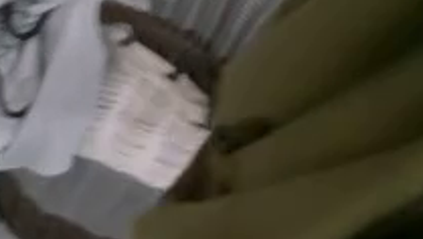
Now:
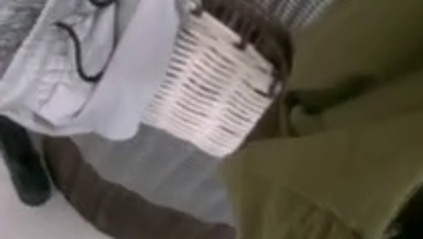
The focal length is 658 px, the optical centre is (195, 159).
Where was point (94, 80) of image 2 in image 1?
[19, 115]
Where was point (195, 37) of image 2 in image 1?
[126, 68]
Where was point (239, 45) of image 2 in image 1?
[172, 76]
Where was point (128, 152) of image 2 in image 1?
[66, 185]
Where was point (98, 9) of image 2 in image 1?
[20, 41]
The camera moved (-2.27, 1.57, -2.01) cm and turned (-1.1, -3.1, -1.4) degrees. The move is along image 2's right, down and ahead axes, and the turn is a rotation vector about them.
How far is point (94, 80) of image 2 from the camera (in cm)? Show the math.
In image 1: (19, 115)
Lens distortion: small
Without the rotation = (19, 115) rotated by (1.1, 3.1, 1.4) degrees = (58, 99)
Parallax in x = 58 - 94 = -36 px
Pixels from centre = 58 - 195 = -137 px
Depth = (focal length × move right - pixels from centre × move ahead) / parallax = (658 × (-2.27) - (-137) × (-2.01)) / (-36) = (-1493.66 - 275.37) / (-36) = -1769.03 / (-36) = 49.1 cm
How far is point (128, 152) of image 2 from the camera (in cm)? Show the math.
In image 1: (66, 185)
Lens distortion: small
Without the rotation = (66, 185) rotated by (1.1, 3.1, 1.4) degrees = (102, 169)
Parallax in x = 102 - 128 = -26 px
Pixels from centre = 102 - 195 = -93 px
Depth = (focal length × move right - pixels from centre × move ahead) / parallax = (658 × (-2.27) - (-93) × (-2.01)) / (-26) = (-1493.66 - 186.93) / (-26) = -1680.59 / (-26) = 64.6 cm
